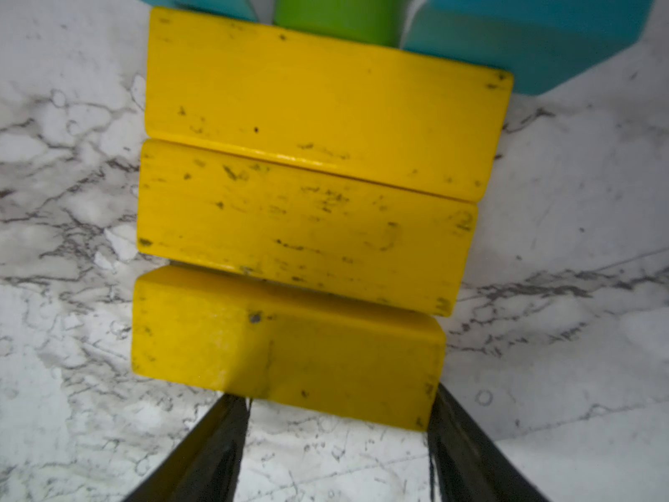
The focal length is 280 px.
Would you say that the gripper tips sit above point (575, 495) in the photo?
Yes.

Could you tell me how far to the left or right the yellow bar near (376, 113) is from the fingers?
Maybe 0.9 centimeters to the right.

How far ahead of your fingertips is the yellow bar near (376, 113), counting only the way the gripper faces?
Around 1.2 centimeters to go.

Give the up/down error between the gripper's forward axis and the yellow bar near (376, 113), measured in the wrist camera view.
8.4 centimeters up relative to the gripper axis.

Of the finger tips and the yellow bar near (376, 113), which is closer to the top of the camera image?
The yellow bar near (376, 113) is nearer the top of the camera image than the finger tips.

